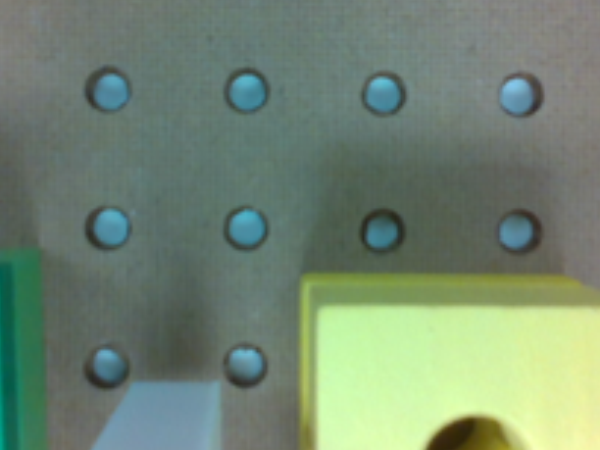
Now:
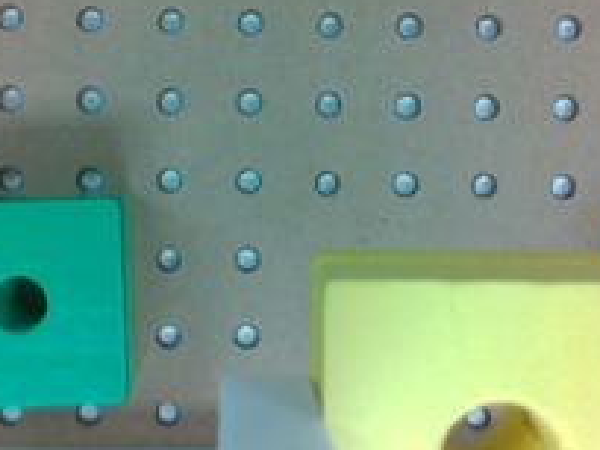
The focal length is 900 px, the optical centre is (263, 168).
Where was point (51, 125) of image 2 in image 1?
out of view
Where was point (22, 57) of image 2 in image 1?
out of view
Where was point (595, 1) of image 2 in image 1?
out of view
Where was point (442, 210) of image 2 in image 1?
[585, 276]
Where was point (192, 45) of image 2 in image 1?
out of view
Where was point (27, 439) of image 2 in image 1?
out of view
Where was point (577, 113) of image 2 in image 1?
out of view
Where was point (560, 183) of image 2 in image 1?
out of view
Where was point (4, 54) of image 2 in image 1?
out of view
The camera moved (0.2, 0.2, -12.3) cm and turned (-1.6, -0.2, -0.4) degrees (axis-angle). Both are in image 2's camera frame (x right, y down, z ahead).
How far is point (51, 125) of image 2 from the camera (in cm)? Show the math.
Match in image 1: out of view, so can't triangulate
Depth ≈ 28.6 cm
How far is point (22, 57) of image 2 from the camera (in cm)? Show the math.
Match in image 1: out of view, so can't triangulate
Depth ≈ 28.5 cm
